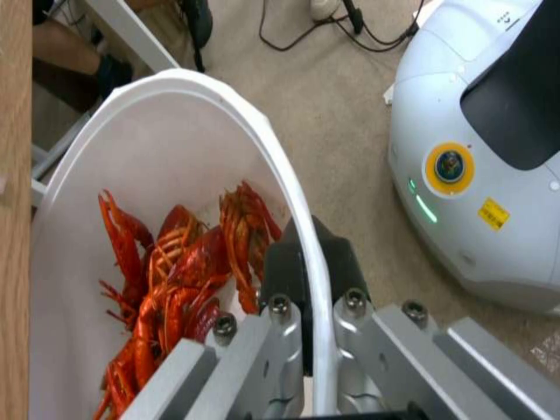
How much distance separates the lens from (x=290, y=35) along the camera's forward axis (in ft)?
3.802

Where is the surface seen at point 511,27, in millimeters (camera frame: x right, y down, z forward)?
(472, -280, 572)

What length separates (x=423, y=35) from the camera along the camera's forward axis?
0.662m

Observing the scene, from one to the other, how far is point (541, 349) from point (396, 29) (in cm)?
80.1

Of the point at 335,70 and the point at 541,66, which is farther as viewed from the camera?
the point at 335,70

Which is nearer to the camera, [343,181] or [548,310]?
[548,310]

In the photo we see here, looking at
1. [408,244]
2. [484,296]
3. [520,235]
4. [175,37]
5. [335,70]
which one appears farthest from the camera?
[175,37]

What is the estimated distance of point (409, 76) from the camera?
2.141 feet

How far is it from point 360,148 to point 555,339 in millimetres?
573

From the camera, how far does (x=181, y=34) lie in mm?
1431

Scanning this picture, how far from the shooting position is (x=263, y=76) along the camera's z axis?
1.156 meters

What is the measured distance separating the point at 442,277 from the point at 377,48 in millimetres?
615

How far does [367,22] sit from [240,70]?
52.4cm

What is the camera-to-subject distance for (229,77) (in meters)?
1.226

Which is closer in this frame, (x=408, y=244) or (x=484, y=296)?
(x=484, y=296)

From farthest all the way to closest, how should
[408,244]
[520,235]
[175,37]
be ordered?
[175,37]
[408,244]
[520,235]

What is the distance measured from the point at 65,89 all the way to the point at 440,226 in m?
1.677

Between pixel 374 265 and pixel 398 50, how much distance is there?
1.824 ft

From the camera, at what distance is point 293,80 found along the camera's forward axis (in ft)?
3.573

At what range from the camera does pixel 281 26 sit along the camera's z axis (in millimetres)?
1195

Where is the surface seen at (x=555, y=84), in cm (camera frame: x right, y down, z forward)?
(48.7, -16.7, 49.8)

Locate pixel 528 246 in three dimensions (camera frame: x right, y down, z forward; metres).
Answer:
(0.437, 0.046, 0.493)

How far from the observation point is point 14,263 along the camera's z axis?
5.01 inches
